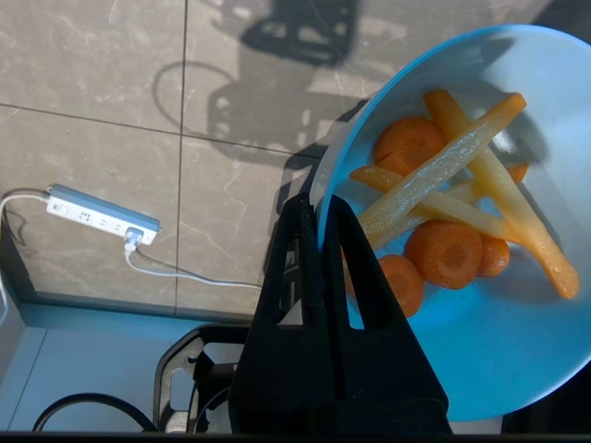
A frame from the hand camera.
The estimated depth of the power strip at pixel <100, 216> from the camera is 76.7 cm.
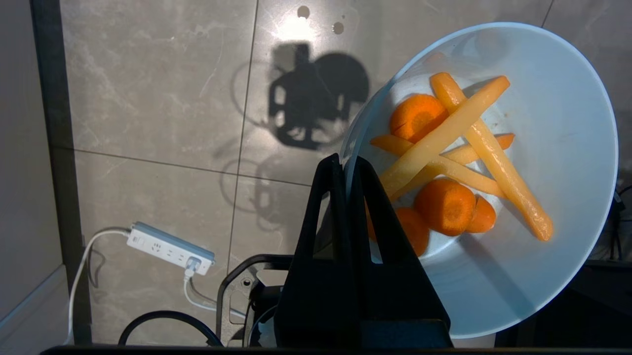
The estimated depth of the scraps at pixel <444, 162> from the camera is 15.8 cm.
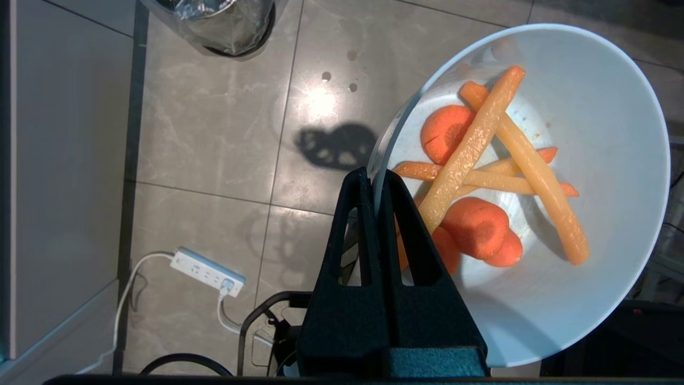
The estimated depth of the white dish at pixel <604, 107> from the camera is 13.5 cm.
